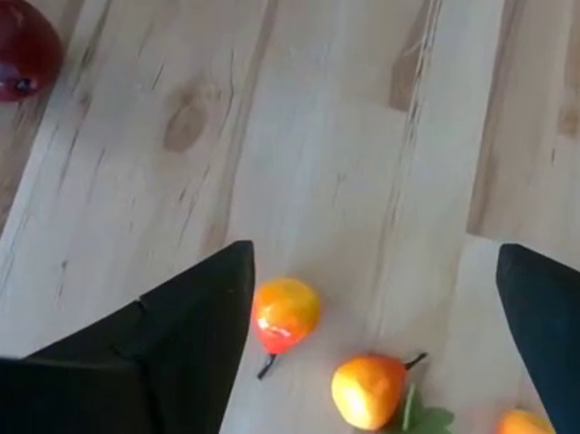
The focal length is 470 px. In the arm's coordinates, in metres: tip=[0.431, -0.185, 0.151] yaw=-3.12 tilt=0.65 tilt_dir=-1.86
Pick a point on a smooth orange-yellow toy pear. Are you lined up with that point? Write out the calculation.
Smooth orange-yellow toy pear: at (288, 303)
Going straight down, the gripper lands at: (303, 293)
Error right in the picture ≈ -0.007 m
Error up in the picture ≈ -0.005 m
Picture right, in the arm's axes = (cos(yaw), sin(yaw)) = (cos(-3.12), sin(-3.12)) = (-1.000, -0.022)
Picture up, in the arm's axes = (-sin(yaw), cos(yaw)) = (0.022, -1.000)
Move = error right × picture right + error up × picture up = -0.007 × (-1.000, -0.022) + (-0.005) × (0.022, -1.000) = (0.007, 0.005) m
Target = tip + move = (0.431, -0.185) + (0.007, 0.005) = (0.438, -0.180) m
Distance to move = √(0.007² + 0.005²) = 0.009 m
Lined up (within 0.02 m)? 0.009 < 0.02, so yes
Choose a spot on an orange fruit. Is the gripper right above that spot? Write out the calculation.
Orange fruit: at (367, 382)
Going straight down, the gripper lands at: (303, 293)
Error right in the picture ≈ 0.029 m
Error up in the picture ≈ -0.039 m
Picture right, in the arm's axes = (cos(yaw), sin(yaw)) = (cos(-3.12), sin(-3.12)) = (-1.000, -0.022)
Picture up, in the arm's axes = (-sin(yaw), cos(yaw)) = (0.022, -1.000)
Move = error right × picture right + error up × picture up = 0.029 × (-1.000, -0.022) + (-0.039) × (0.022, -1.000) = (-0.030, 0.038) m
Target = tip + move = (0.431, -0.185) + (-0.030, 0.038) = (0.401, -0.147) m
Distance to move = √((-0.030)² + 0.038²) = 0.048 m
Lined up (within 0.02 m)? 0.048 ≥ 0.02, so no
